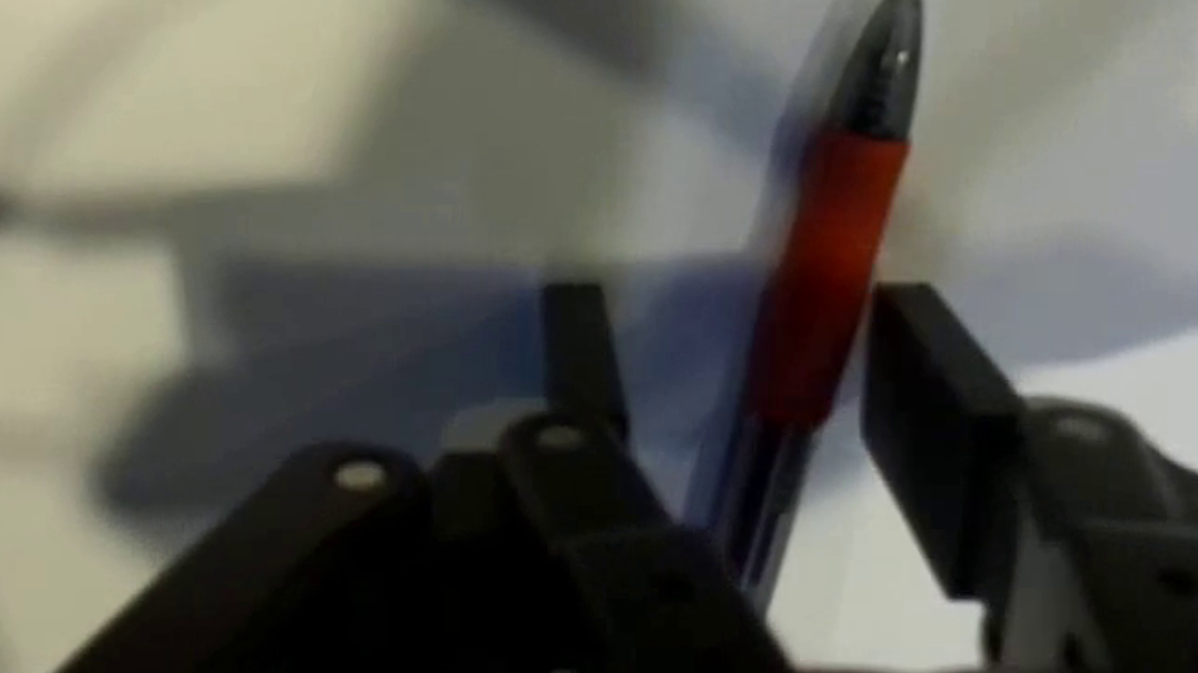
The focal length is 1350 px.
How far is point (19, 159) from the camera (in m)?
0.151
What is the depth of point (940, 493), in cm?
14.7
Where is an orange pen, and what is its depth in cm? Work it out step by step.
Pixel: (828, 275)
Edges: (769, 279), (864, 310)
Span in the image = sqrt((864 - 769)**2 + (310 - 279)**2) = 100 px
True span ~ 1.2 cm
Distance = focal length * true span / span in the image = 1350 * 1.2 / 100 = 16.2 cm
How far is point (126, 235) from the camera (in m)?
0.157
